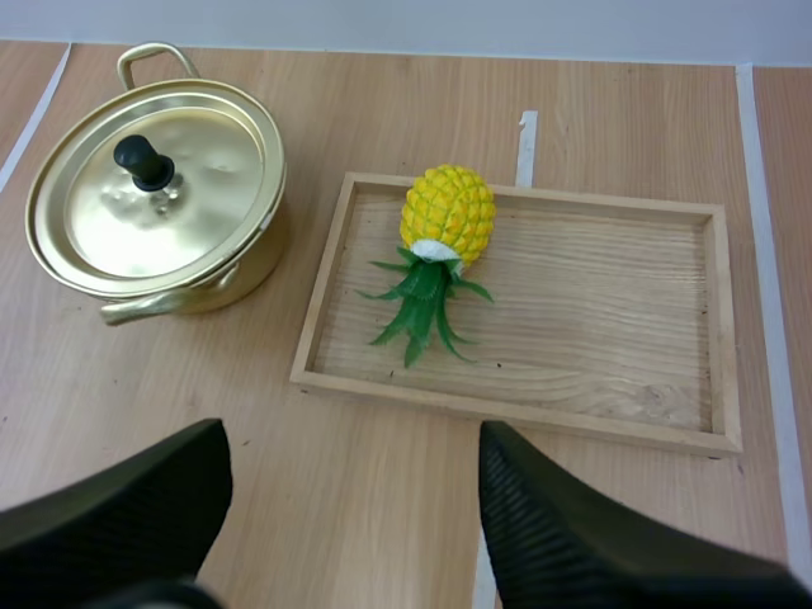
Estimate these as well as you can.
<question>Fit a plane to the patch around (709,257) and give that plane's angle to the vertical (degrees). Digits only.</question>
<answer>14</answer>
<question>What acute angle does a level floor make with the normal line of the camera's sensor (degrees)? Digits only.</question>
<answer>67</answer>
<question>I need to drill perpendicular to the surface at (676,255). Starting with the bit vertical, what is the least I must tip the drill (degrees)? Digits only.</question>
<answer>1</answer>
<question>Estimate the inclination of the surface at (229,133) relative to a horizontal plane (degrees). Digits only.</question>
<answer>7</answer>
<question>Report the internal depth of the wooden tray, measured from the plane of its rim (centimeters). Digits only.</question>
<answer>1.6</answer>
